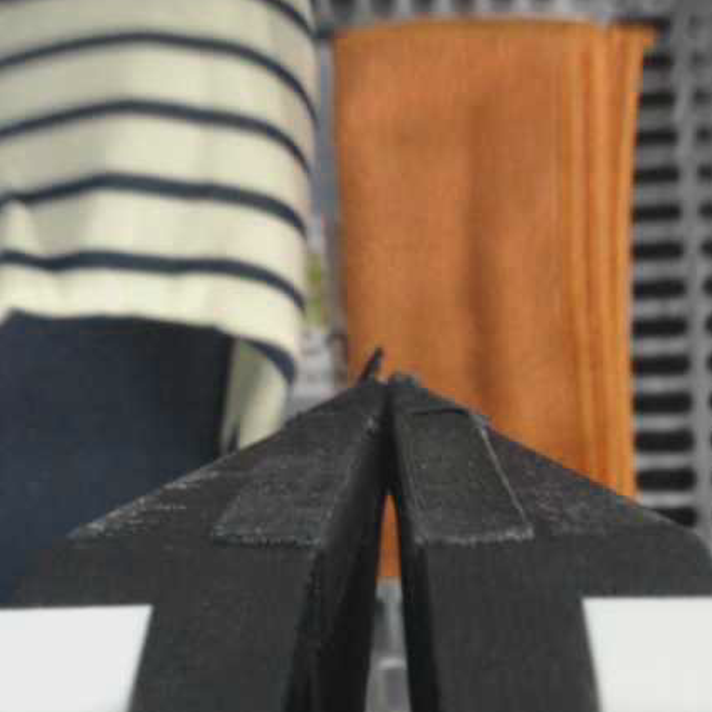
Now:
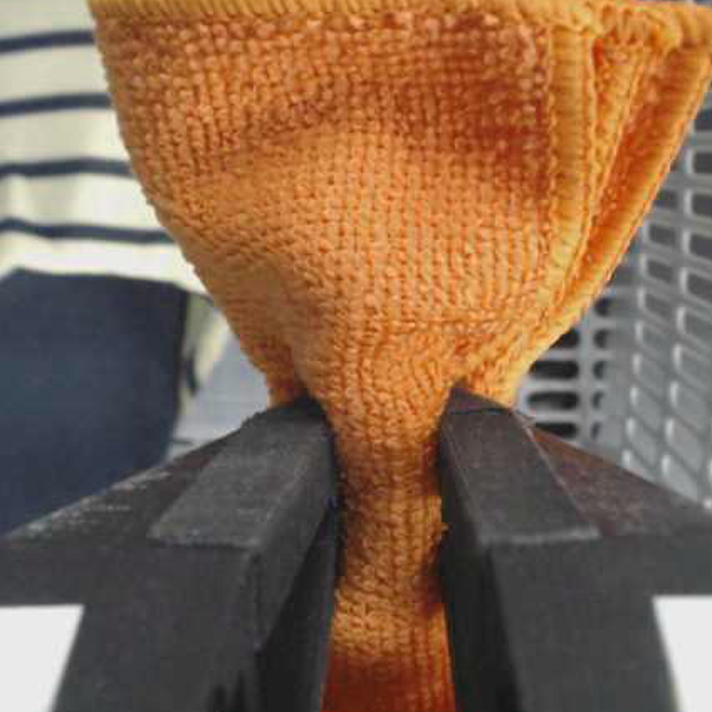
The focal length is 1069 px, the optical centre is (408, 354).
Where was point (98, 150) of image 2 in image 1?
[120, 162]
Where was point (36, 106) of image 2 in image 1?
[44, 120]
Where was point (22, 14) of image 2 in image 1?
[32, 23]
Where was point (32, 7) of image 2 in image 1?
[43, 15]
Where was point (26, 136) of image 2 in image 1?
[31, 155]
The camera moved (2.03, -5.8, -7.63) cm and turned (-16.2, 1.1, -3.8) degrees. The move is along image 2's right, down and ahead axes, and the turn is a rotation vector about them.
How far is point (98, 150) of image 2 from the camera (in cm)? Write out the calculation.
In image 1: (120, 162)
Lens distortion: small
With the camera's turn undone = (120, 162) rotated by (16.2, -1.1, 3.8) degrees = (93, -201)
Disparity in y = -201 - 150 = -351 px
Pixels from centre = -201 - 354 = -555 px
Depth = (focal length * move down - pixels from centre * move ahead) / disparity = (1069 * (-5.8) - (-555) * (-7.63)) / (-351) = (-6200.2 - 4234.65) / (-351) = -10434.85 / (-351) = 29.7 cm
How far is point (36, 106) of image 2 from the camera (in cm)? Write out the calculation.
In image 1: (44, 120)
Lens distortion: small
With the camera's turn undone = (44, 120) rotated by (16.2, -1.1, 3.8) degrees = (6, -259)
Disparity in y = -259 - 106 = -365 px
Pixels from centre = -259 - 354 = -613 px
Depth = (focal length * move down - pixels from centre * move ahead) / disparity = (1069 * (-5.8) - (-613) * (-7.63)) / (-365) = (-6200.2 - 4677.19) / (-365) = -10877.39 / (-365) = 29.8 cm
